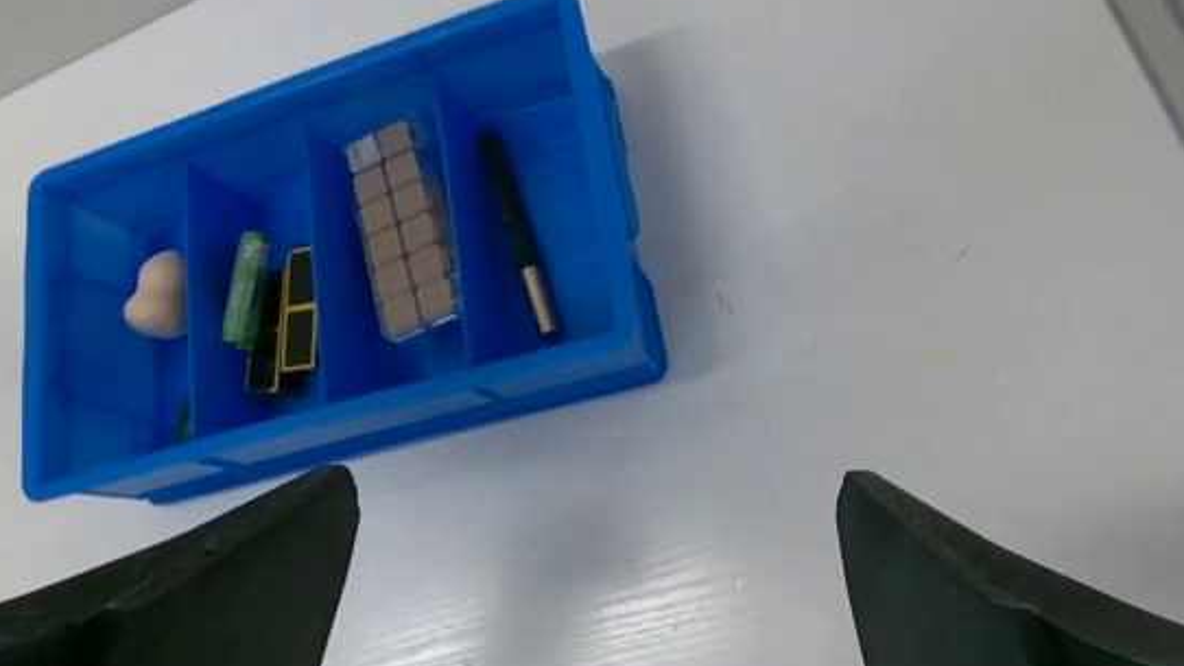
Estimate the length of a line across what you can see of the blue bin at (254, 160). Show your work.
True size: about 20.3 cm
Edges: (268, 89), (358, 451)
Apparent size = sqrt((358 - 268)^2 + (451 - 89)^2) = 373 px
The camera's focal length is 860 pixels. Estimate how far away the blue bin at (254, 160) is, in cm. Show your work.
Depth = focal length * true size / apparent size = 860 * 20.3 / 373 = 46.8 cm
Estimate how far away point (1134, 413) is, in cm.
38.8
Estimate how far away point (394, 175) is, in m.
0.485
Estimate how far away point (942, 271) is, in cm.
42.5
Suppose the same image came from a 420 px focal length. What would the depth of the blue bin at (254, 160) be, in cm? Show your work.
Depth = focal length * true size / apparent size = 420 * 20.3 / 373 = 22.9 cm
